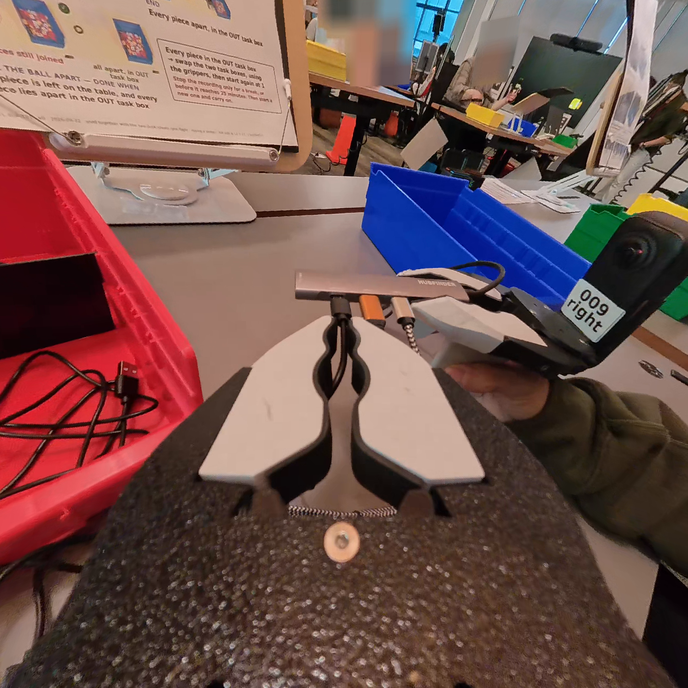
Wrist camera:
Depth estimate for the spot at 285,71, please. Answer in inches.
approx. 14 inches
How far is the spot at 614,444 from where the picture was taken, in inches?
approx. 9 inches
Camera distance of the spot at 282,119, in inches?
approx. 14 inches
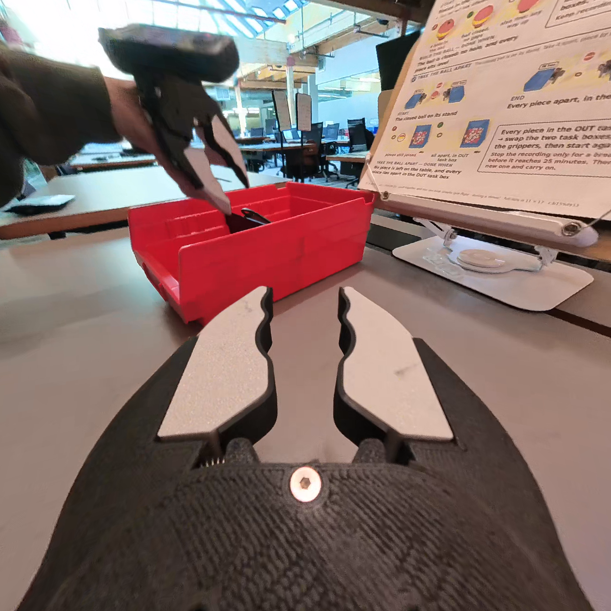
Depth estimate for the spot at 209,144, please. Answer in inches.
approx. 13 inches
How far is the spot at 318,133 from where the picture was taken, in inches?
approx. 142 inches
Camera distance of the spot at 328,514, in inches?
approx. 2 inches
